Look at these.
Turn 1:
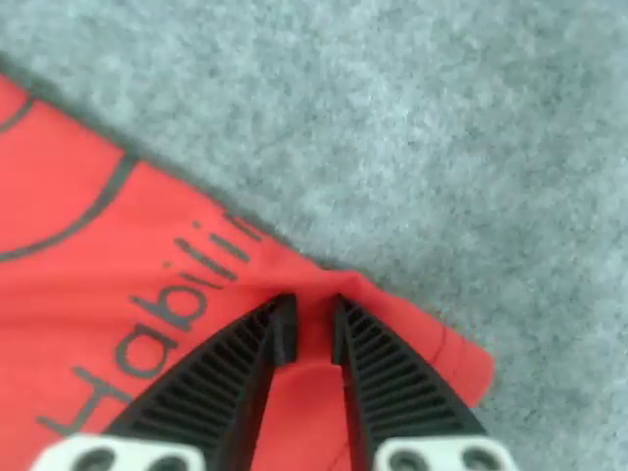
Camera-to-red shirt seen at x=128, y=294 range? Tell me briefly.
The red shirt seen at x=128, y=294 sits about 10.9 centimeters away.

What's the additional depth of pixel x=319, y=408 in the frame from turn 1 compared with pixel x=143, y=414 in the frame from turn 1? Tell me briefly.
3.8 centimeters farther.

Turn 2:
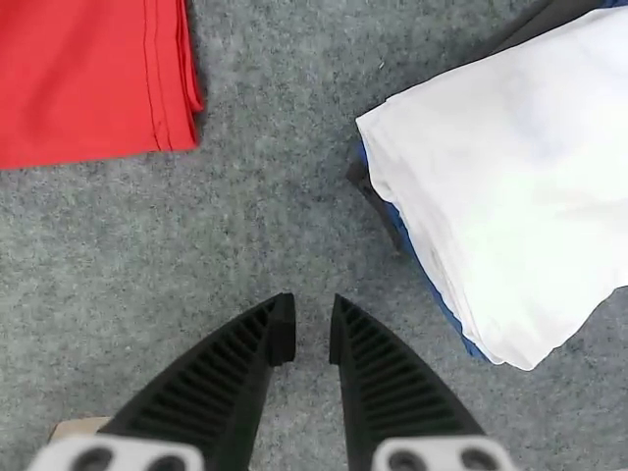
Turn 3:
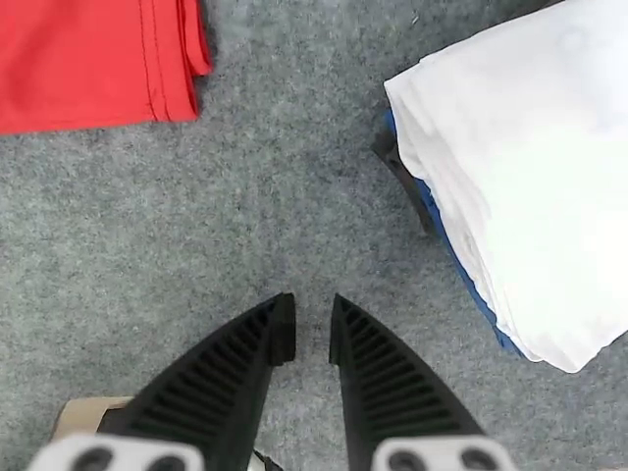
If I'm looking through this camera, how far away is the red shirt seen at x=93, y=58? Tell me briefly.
Maybe 20.4 centimeters.

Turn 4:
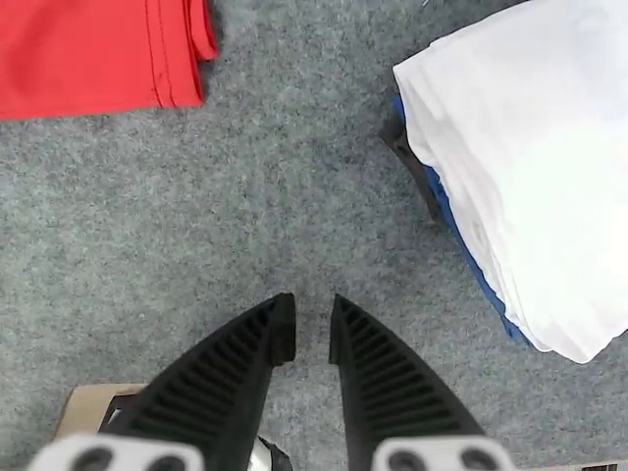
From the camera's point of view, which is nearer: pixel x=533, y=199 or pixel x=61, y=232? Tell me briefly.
pixel x=533, y=199

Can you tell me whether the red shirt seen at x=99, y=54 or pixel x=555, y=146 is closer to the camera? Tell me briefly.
Pixel x=555, y=146, by the look of it.

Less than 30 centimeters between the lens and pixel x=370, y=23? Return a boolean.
true

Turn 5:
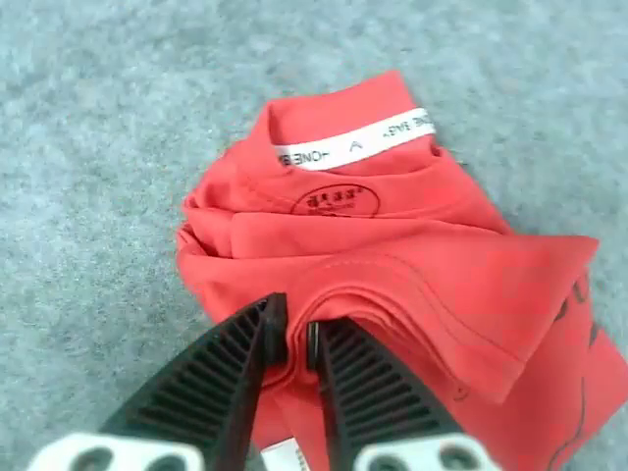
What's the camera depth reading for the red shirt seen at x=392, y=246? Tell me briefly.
It's roughly 13.6 centimeters from the lens.

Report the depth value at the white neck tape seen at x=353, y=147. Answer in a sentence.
The camera is 15.2 centimeters from the white neck tape seen at x=353, y=147.

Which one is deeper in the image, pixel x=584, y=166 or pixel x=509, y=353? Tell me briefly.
That's pixel x=584, y=166.

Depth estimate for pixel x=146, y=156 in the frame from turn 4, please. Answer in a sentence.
Pixel x=146, y=156 in the frame from turn 4 sits about 22.3 centimeters away.

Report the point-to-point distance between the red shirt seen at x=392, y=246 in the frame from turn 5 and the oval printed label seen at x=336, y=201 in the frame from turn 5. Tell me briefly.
About 2.7 centimeters.

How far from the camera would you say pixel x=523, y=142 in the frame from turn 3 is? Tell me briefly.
Roughly 17.8 centimeters from the viewpoint.

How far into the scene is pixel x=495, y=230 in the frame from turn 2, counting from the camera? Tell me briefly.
About 20.6 centimeters from the camera.

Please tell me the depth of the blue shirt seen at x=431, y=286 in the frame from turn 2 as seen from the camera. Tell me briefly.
It's roughly 23.6 centimeters from the lens.

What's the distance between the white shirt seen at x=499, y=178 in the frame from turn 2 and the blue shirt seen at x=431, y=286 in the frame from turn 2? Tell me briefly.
Roughly 6.6 centimeters.

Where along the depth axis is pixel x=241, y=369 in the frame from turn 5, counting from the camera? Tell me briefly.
Close to 10.1 centimeters.

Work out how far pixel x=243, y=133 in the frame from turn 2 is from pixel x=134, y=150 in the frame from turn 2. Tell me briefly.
It's about 5.8 centimeters.

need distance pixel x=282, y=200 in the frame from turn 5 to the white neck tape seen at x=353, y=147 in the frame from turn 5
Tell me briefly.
That's roughly 3.1 centimeters.

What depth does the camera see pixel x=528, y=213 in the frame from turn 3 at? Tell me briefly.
About 17.8 centimeters from the camera.

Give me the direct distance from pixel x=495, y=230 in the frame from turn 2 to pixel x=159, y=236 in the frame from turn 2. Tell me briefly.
Around 17.7 centimeters, point to point.

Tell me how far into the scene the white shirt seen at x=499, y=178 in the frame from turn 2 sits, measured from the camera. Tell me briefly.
That's 20.7 centimeters.

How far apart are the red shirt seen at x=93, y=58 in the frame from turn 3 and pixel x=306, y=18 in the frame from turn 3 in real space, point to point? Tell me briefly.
10.0 centimeters or so.

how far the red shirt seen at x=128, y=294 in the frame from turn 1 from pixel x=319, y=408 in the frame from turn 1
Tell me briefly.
Just about 5.9 centimeters.

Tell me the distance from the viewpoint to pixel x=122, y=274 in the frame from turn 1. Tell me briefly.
It's roughly 10.7 centimeters from the lens.

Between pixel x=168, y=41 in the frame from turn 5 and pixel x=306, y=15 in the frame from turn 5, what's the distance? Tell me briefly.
Best guess: 5.5 centimeters.

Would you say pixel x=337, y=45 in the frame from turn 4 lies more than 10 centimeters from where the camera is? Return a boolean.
true

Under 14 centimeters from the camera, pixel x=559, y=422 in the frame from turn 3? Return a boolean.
false

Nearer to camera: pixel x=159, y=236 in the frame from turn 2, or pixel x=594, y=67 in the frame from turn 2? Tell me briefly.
Looks like pixel x=594, y=67 in the frame from turn 2.

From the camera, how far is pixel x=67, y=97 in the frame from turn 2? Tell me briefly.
Approximately 22.8 centimeters.

